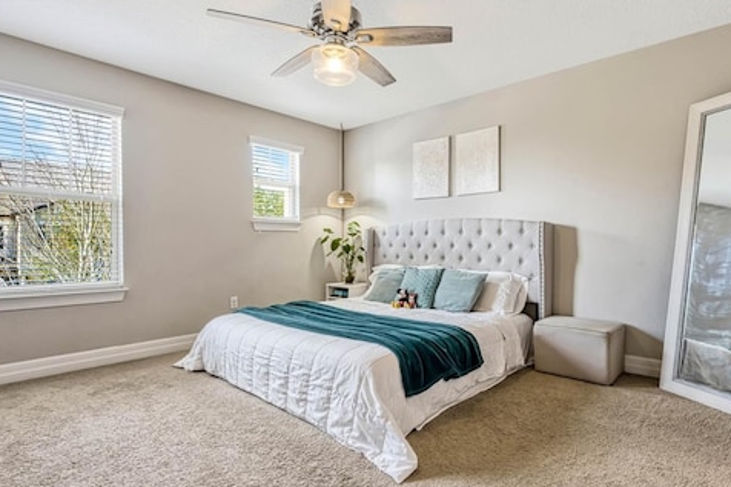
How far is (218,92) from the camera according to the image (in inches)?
178

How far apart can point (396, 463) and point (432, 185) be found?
3291 mm

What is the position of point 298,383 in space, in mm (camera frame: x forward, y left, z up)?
(2612, 404, -872)

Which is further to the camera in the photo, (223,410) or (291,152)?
(291,152)

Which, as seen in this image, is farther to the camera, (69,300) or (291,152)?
(291,152)

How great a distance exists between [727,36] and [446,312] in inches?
116

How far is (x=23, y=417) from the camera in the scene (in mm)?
2779

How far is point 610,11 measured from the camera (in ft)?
9.01

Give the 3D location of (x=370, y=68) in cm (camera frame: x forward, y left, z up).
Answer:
(270, -5, 112)

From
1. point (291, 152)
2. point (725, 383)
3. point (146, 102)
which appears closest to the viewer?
point (725, 383)

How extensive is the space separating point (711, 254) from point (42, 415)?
4586 mm

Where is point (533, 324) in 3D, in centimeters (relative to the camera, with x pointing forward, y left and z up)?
(359, -151, -73)

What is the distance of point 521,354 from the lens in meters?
3.44

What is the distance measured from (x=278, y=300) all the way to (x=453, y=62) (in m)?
3.26

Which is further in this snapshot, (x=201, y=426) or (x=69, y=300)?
(x=69, y=300)

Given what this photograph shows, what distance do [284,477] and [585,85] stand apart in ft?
12.4

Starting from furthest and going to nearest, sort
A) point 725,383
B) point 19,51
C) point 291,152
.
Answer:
point 291,152, point 19,51, point 725,383

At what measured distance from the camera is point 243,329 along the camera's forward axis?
10.4 feet

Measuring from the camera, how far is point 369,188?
5491 mm

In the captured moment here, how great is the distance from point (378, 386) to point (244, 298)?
295cm

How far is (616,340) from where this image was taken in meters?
3.11

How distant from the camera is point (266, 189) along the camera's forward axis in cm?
507

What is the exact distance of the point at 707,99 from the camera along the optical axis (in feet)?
9.67
